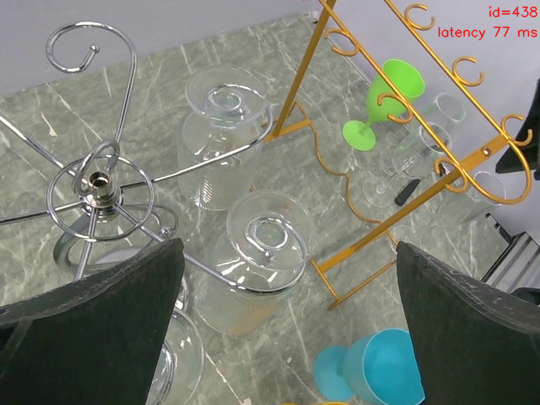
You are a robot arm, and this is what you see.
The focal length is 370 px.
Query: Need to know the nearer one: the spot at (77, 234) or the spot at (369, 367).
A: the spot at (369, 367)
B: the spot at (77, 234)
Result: B
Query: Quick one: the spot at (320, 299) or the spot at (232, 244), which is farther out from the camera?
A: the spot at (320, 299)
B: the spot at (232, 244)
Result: A
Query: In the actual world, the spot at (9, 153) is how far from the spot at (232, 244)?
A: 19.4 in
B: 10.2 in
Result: A
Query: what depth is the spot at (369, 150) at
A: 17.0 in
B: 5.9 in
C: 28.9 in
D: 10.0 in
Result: C
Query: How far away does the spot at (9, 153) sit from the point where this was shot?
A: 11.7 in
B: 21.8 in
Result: B
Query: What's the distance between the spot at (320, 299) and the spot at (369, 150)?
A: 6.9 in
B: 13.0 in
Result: B
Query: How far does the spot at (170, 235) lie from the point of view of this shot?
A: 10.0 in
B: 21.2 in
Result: B
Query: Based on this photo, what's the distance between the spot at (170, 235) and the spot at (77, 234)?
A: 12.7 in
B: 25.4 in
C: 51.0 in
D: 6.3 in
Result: A
